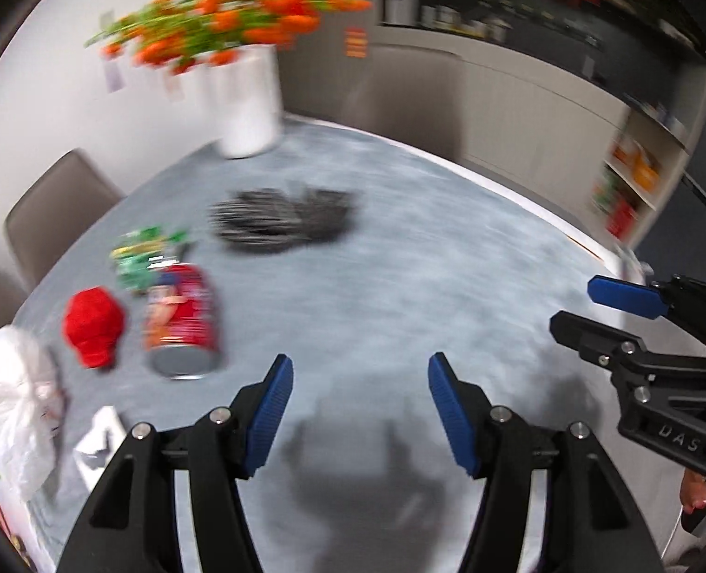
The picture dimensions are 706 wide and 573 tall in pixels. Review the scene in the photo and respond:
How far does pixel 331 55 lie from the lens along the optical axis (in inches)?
72.56

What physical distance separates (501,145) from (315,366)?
1.99m

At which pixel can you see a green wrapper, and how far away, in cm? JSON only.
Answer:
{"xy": [147, 257], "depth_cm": 25.7}

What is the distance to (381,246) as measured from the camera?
305 millimetres

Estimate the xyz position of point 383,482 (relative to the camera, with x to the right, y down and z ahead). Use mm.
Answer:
(22, 143, 171)

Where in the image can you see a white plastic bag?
(19, 406)

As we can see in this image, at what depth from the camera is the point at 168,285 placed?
0.688 feet

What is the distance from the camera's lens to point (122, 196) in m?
0.71

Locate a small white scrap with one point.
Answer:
[101, 440]

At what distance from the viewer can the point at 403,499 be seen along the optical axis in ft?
0.53

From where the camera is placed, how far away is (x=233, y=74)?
311 mm

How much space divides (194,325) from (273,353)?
0.237ft

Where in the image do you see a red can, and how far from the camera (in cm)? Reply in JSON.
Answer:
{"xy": [182, 327], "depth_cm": 19.5}

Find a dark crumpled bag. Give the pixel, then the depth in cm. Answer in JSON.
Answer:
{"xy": [284, 218], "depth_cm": 28.9}

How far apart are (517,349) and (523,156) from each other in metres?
1.87

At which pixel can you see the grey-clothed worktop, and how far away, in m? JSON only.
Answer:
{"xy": [405, 276], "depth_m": 0.280}

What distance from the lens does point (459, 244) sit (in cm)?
30.4

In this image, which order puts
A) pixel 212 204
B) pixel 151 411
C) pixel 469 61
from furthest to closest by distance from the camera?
1. pixel 469 61
2. pixel 212 204
3. pixel 151 411

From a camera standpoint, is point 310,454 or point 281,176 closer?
point 310,454

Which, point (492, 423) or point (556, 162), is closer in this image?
point (492, 423)

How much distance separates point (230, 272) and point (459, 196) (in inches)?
12.09

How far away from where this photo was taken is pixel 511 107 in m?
1.33

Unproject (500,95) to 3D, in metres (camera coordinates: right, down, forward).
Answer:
(0.926, -1.217, 1.321)
